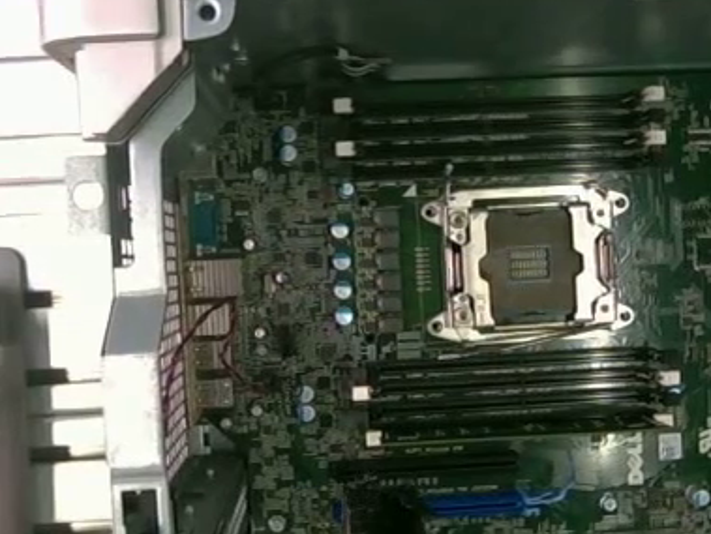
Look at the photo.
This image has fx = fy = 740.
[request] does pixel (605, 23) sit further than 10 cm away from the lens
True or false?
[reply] true
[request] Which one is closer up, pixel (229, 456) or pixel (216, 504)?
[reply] pixel (216, 504)
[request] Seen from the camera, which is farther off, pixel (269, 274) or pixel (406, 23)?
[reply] pixel (269, 274)
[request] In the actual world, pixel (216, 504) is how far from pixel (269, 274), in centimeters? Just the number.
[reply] 11.3
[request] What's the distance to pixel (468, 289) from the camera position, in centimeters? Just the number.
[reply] 35.8
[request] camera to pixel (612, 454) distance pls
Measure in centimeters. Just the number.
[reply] 36.4
